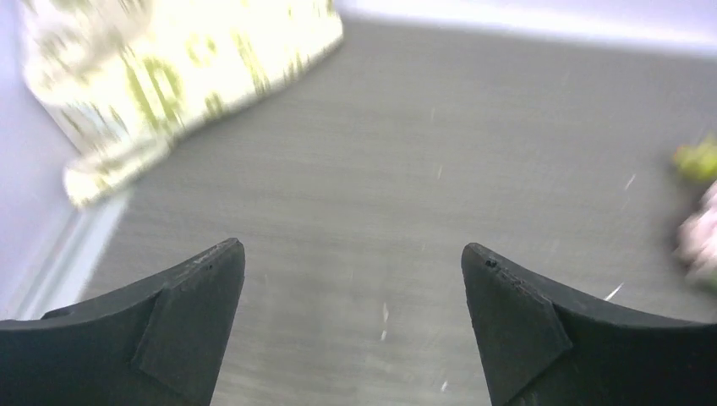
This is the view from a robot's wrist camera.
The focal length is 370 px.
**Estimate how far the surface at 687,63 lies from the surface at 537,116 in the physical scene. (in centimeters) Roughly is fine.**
22 cm

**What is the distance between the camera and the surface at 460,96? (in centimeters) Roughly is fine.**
41 cm

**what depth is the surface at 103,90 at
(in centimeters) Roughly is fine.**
32 cm

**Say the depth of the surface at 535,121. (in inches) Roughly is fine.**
15 in

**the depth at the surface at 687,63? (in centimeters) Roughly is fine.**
44 cm

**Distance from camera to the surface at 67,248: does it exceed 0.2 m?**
Yes

